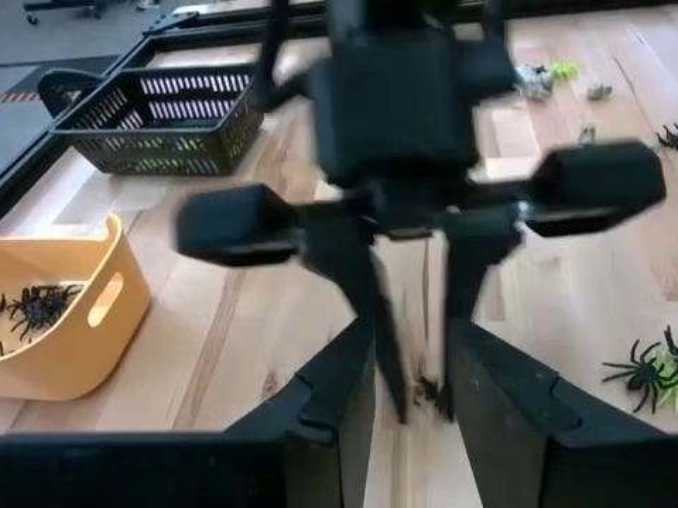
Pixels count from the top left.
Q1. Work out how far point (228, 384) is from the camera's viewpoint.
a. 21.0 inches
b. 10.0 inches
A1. b. 10.0 inches

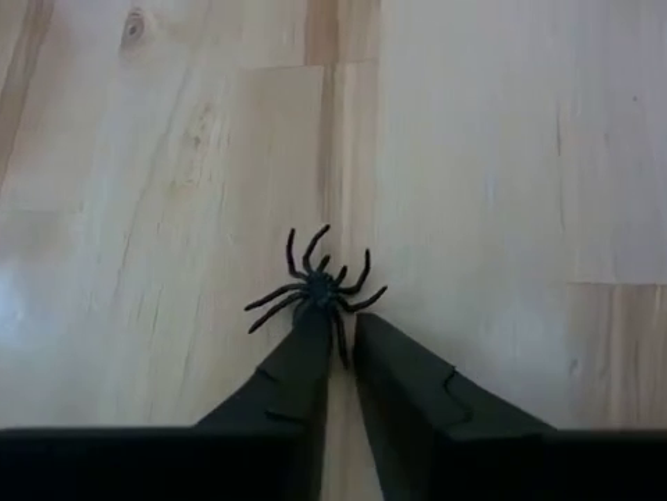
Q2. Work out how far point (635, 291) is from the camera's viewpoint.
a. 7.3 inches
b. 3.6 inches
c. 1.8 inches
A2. b. 3.6 inches

